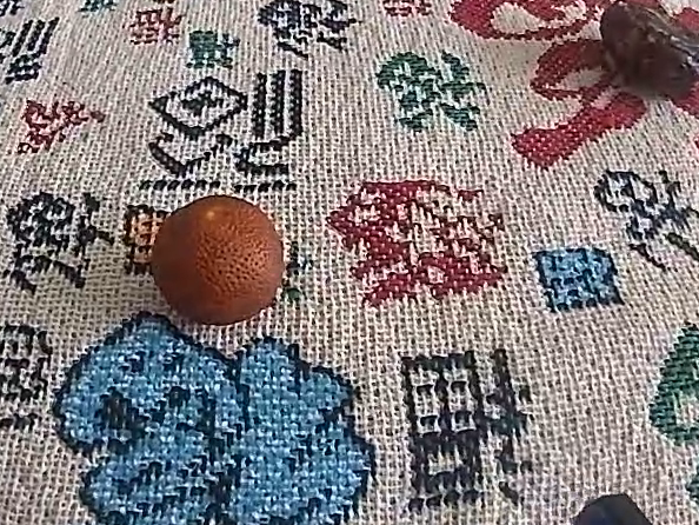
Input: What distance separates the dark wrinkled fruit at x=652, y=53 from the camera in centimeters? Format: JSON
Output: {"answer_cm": 21.1}
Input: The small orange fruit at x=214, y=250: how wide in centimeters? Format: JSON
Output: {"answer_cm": 3.2}
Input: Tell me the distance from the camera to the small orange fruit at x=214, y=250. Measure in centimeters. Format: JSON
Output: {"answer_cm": 16.7}
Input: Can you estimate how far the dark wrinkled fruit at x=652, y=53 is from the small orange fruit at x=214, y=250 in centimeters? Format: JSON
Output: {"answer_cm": 16.6}
